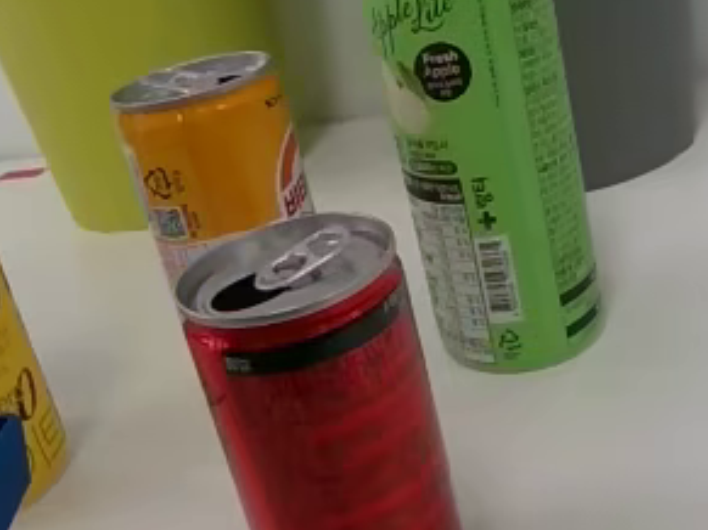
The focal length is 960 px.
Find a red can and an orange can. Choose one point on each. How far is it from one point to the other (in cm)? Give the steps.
Red can: at (310, 365), depth ~ 20.2 cm
Orange can: at (205, 149), depth ~ 28.2 cm
Gap in the image plane ~ 5.9 cm
Depth gap = 28.2 - 20.2 = 8.0 cm
Distance = sqrt(gap in the image plane**2 + depth gap**2) = sqrt(5.9**2 + 8.0**2) = 9.9 cm
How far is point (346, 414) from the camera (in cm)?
20.7
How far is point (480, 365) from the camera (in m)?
0.350
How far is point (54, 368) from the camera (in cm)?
43.3
